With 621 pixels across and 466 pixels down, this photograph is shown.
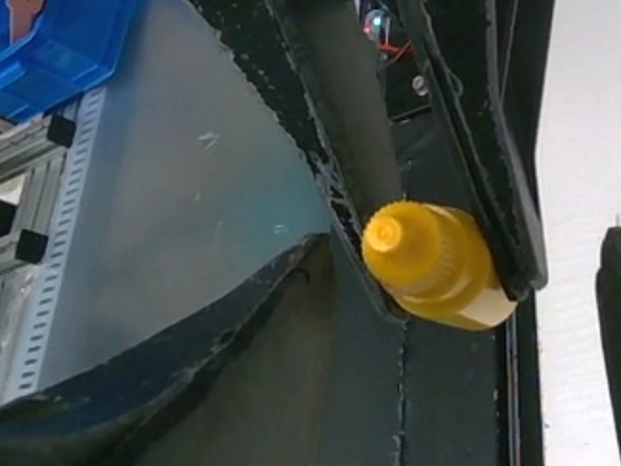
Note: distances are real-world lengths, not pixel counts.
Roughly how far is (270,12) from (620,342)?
8.0 cm

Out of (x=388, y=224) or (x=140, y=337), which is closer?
(x=388, y=224)

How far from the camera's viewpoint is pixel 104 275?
74.8 cm

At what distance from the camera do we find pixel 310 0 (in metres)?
0.153

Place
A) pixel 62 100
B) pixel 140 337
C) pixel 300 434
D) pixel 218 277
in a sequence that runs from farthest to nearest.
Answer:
pixel 62 100 → pixel 140 337 → pixel 218 277 → pixel 300 434

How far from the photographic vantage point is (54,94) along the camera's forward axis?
89.6 centimetres

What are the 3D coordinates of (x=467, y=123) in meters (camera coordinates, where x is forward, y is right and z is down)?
(0.143, 0.028, -0.019)

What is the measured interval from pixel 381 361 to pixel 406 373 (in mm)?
20

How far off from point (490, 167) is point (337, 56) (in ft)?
0.123

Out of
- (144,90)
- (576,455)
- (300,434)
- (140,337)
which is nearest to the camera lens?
(300,434)

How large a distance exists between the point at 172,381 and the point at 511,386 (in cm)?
36.2

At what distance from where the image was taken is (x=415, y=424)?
458 millimetres

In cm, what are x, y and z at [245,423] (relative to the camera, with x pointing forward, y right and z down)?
(8.9, -0.6, 1.9)

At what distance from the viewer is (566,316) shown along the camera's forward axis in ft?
1.348

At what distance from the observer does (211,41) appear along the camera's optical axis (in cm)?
76.2

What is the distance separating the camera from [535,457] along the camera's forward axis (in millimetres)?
400

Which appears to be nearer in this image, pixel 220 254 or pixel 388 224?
pixel 388 224

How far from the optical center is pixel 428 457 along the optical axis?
1.463 ft

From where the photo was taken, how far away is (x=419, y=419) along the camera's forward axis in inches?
18.02

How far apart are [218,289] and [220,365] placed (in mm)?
540

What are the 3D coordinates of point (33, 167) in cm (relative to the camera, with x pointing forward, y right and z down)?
(92.3, -28.1, -7.1)

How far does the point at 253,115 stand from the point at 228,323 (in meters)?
0.580

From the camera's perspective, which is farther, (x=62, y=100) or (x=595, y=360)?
(x=62, y=100)
